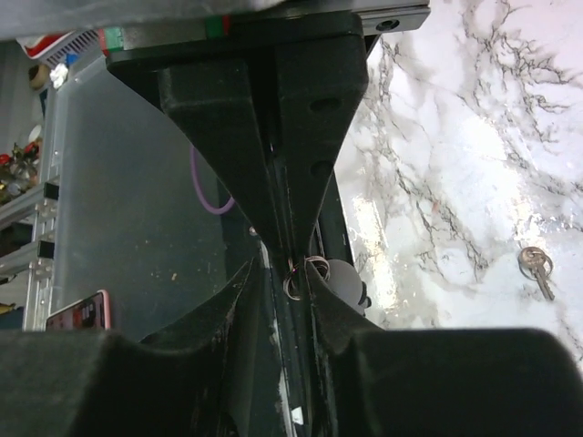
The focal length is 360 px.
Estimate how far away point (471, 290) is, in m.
0.308
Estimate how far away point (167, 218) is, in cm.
51.5
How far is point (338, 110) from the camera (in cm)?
9.1
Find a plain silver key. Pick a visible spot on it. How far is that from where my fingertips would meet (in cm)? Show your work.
Where the fingertips would meet: pixel (279, 267), depth ≈ 14.9 cm
Plain silver key: pixel (536, 269), depth ≈ 28.6 cm
Ahead = object depth - fingertip depth = 28.6 - 14.9 = 13.7 cm
Right of the fingertips ≈ 20.2 cm
Down from the fingertips ≈ 2.0 cm
Straight-line distance = √(ahead² + right² + down²) = √(13.7² + 20.2² + 2.0²) = 24.5 cm
